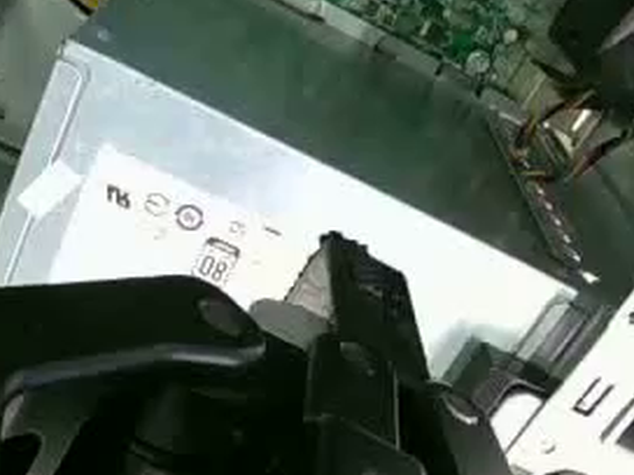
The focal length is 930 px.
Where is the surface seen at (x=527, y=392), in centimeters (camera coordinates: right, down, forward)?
(5.2, 3.9, 22.8)

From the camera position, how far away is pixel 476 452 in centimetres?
11.9

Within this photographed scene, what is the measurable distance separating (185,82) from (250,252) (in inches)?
1.67

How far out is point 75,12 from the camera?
355mm

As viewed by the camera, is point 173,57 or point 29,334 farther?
point 173,57

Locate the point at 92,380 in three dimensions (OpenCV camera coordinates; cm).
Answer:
(-2.4, 1.5, 9.7)

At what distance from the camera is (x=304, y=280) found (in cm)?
16.3

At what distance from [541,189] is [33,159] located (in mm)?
153

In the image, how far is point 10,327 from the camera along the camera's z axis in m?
0.095

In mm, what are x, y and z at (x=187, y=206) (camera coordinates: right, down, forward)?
(-31, -7, 220)

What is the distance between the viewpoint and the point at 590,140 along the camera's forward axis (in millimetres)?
305

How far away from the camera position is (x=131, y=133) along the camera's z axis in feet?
0.699

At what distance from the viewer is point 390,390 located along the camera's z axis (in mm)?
121

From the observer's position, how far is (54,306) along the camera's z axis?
4.03 inches

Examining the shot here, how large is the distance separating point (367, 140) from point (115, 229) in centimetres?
7.1

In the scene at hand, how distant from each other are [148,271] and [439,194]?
0.249 ft

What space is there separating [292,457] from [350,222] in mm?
124

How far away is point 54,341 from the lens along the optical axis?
96 mm

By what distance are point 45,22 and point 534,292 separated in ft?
0.729
